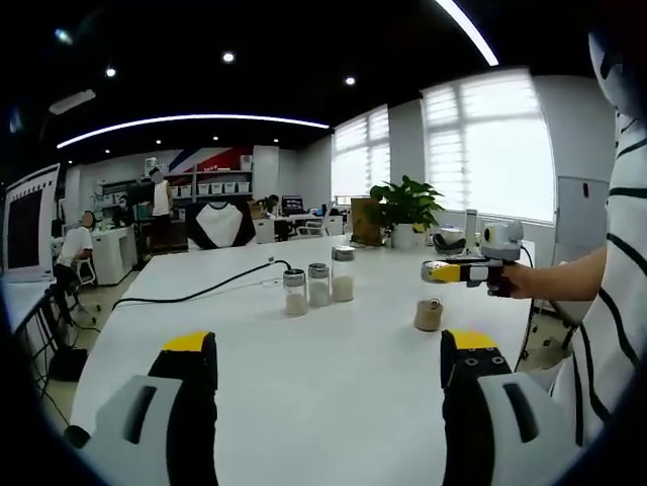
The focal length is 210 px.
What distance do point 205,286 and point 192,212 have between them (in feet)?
2.52

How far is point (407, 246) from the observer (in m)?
0.99

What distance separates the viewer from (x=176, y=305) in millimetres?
394

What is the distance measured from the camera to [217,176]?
4398mm

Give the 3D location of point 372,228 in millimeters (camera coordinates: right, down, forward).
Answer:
(217, -62, 1082)

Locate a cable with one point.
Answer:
[191,297]

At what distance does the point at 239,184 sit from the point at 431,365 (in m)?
5.06

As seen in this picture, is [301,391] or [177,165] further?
[177,165]

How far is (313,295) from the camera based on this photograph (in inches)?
17.73

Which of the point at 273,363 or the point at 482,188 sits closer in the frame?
the point at 273,363

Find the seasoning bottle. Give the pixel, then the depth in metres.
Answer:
(429, 315), 0.328 metres

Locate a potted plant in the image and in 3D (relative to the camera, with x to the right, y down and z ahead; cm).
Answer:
(407, 209), at (37.6, -15.2, 97.8)

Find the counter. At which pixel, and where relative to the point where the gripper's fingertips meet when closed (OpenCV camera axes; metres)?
[334, 375], offset (0.008, 0.131, 0.122)

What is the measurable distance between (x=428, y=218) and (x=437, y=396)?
0.93m

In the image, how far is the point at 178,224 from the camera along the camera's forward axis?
3855 mm

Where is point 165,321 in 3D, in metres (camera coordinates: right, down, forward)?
(-0.343, 0.168, 0.320)

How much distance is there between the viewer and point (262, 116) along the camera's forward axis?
122.14 inches

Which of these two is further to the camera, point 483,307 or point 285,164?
point 285,164

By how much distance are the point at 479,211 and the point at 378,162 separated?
6.081ft

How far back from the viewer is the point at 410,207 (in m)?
0.96

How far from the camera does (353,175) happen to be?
151.30 inches
